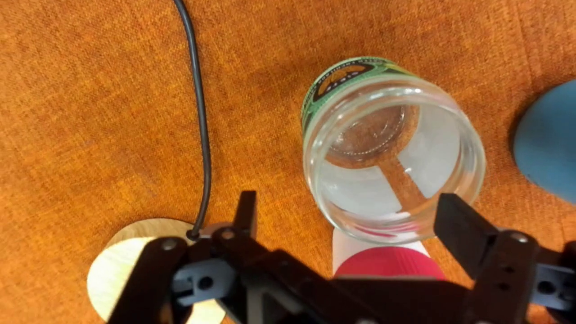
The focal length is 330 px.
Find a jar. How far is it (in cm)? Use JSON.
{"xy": [394, 150], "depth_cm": 24.9}
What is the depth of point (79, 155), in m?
0.264
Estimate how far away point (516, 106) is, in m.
0.254
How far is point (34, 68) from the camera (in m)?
0.241
